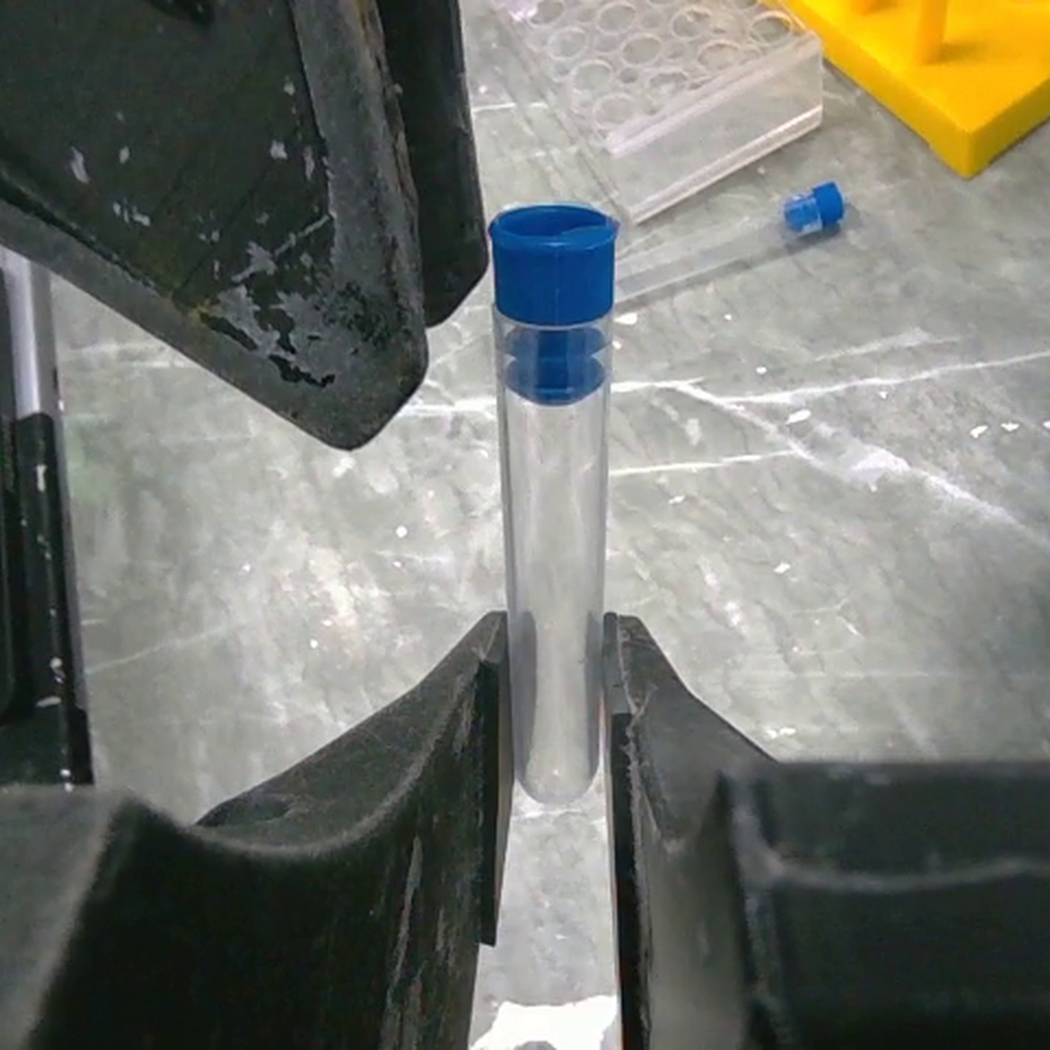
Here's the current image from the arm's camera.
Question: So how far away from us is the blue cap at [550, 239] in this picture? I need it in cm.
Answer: ~9 cm

